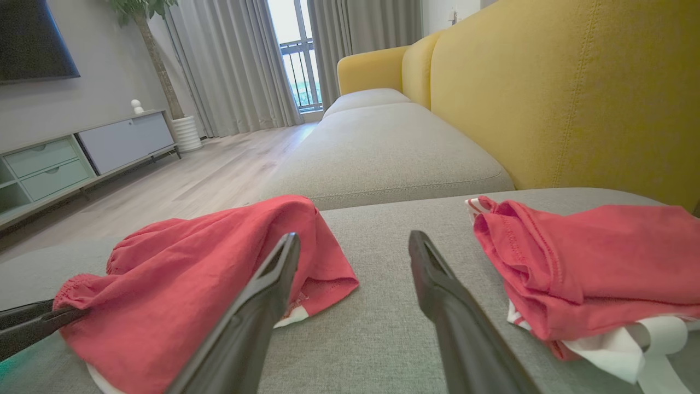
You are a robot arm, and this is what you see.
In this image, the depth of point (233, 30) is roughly 307 centimeters.
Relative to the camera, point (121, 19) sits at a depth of 247 centimeters.
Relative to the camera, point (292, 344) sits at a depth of 19 centimeters.
